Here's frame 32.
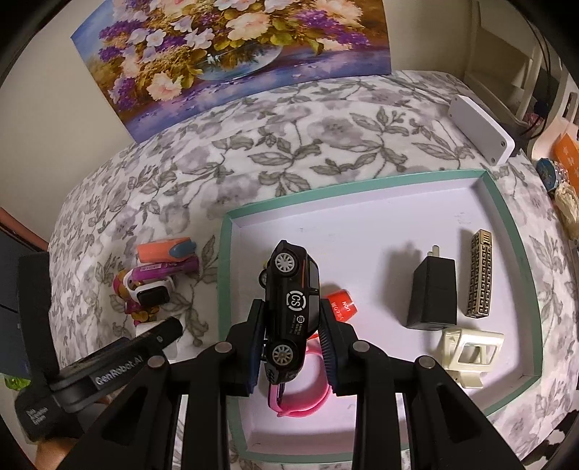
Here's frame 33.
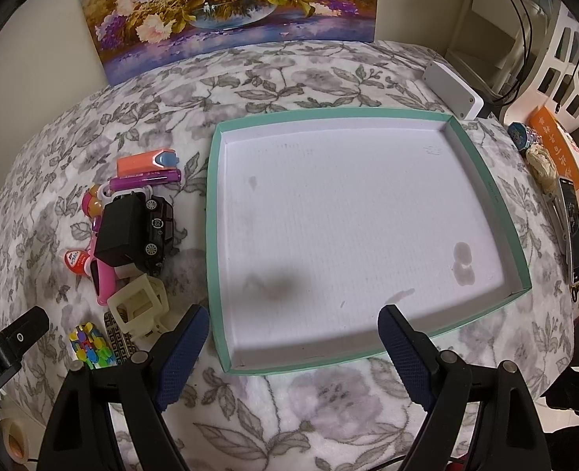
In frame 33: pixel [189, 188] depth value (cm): 23.0
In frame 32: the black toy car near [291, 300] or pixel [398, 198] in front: black toy car near [291, 300]
